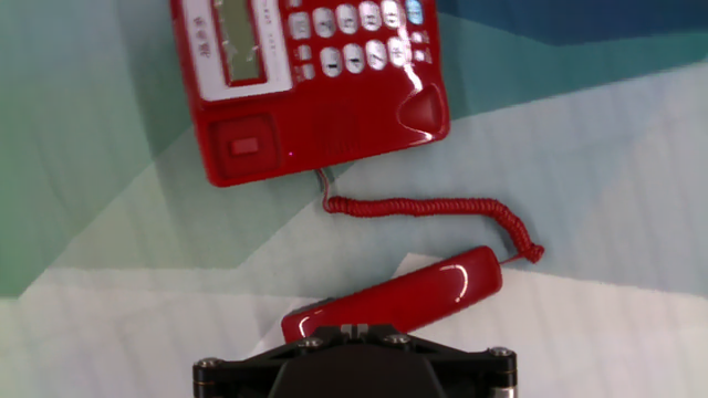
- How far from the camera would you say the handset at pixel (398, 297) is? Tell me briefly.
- 16.5 inches, roughly.
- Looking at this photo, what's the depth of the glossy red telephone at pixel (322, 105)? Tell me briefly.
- 15.5 inches.
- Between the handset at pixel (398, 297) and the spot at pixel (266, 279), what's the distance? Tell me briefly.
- ~4.7 inches
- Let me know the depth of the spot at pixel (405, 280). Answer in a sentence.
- That's 16.6 inches.
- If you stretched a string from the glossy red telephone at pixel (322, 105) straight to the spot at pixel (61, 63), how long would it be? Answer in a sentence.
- I get 8.9 inches.
